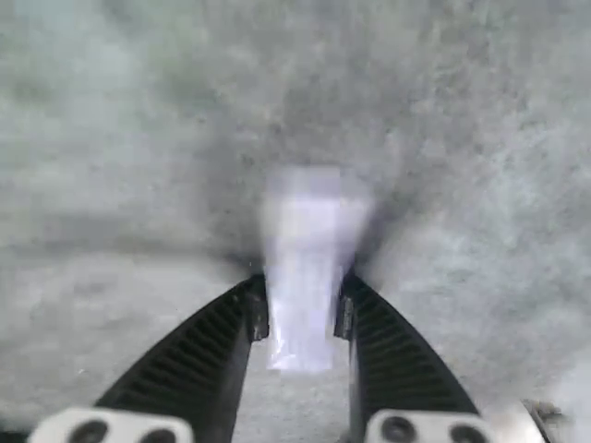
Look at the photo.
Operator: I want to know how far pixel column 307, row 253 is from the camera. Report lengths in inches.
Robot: 4.5 inches or so.
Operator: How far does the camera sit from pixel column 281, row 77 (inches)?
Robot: Looks like 3.3 inches.
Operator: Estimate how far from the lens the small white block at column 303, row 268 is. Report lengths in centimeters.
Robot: Roughly 11.7 centimeters from the viewpoint.
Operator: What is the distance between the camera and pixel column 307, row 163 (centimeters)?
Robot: I'd say 9.9 centimeters.
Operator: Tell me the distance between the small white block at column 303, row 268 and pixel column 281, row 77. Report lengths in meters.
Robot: Straight line: 0.054 meters.
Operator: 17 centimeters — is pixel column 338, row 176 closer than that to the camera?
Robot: Yes
